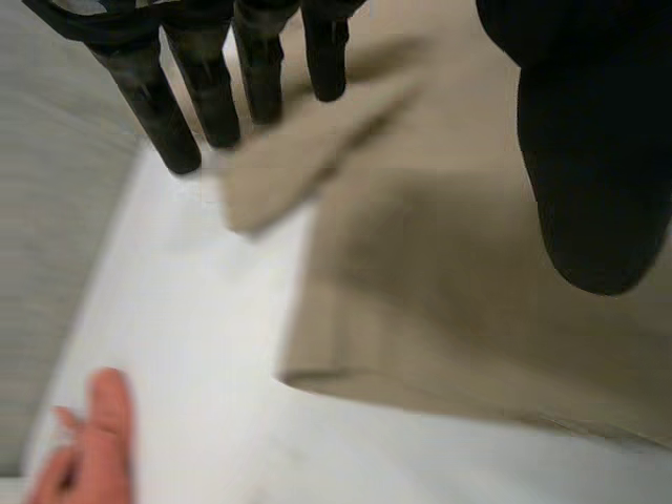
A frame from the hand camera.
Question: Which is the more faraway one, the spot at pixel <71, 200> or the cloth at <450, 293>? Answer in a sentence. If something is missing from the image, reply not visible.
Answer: Of the spot at pixel <71, 200> and the cloth at <450, 293>, the more distant from the viewpoint is the spot at pixel <71, 200>.

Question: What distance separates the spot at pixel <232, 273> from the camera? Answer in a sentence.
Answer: Looking through the camera, the spot at pixel <232, 273> is about 38.3 cm away.

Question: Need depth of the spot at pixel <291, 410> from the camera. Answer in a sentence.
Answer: The camera sees the spot at pixel <291, 410> at a depth of 27.7 cm.

